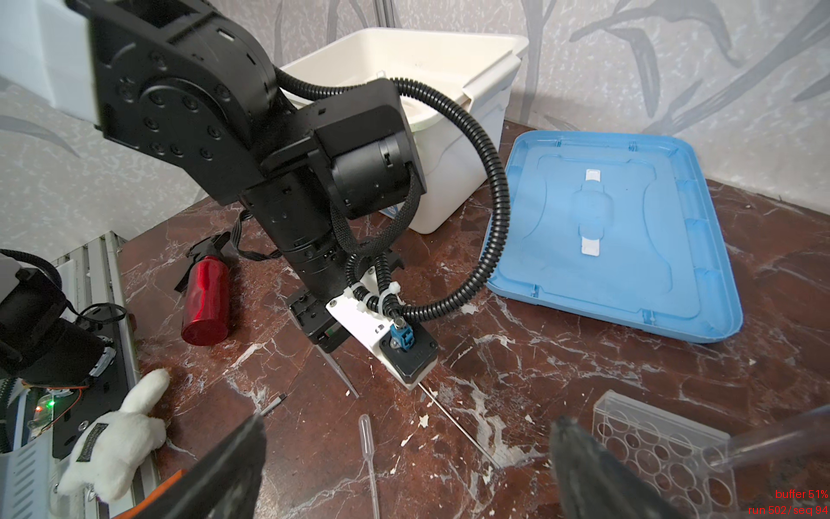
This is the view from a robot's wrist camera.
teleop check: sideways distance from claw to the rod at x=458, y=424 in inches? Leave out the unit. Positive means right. 2.1
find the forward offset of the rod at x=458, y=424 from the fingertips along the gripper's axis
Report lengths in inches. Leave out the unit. 4.6
